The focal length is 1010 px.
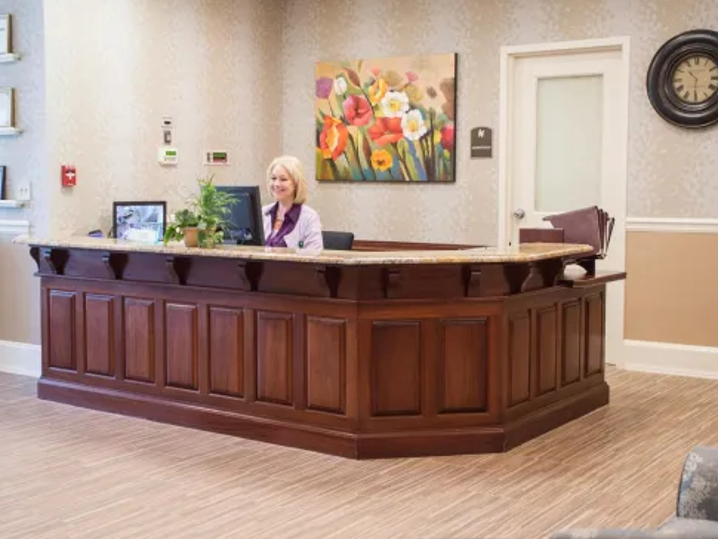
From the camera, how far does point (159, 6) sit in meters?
7.27

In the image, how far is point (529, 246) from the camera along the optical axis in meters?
5.56

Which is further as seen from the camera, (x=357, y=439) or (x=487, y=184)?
(x=487, y=184)

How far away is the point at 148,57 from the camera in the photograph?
719 centimetres

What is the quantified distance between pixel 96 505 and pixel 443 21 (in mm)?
4939

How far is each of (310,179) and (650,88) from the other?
290 centimetres

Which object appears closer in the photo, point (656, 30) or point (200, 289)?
point (200, 289)

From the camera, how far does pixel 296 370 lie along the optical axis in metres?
5.12

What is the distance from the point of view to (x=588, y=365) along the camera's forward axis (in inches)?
234

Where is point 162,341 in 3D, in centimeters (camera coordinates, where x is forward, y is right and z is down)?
(564, -111, 40)

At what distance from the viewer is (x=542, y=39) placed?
24.3 ft

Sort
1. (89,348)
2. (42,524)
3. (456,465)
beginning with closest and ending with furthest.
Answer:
(42,524), (456,465), (89,348)

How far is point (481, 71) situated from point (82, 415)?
154 inches

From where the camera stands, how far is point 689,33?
271 inches

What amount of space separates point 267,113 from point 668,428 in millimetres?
4316

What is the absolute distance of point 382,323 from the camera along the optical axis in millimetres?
4901

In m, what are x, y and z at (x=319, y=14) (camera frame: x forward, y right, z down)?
(8.35, -0.33, -2.12)

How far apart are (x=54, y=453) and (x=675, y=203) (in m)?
4.45

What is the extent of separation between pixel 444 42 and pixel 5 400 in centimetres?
417

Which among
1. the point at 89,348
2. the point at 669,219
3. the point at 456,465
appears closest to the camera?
the point at 456,465

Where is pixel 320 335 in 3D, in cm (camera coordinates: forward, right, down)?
(501, -19, 33)

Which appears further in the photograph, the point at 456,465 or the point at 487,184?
the point at 487,184

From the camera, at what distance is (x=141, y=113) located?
7.17 metres
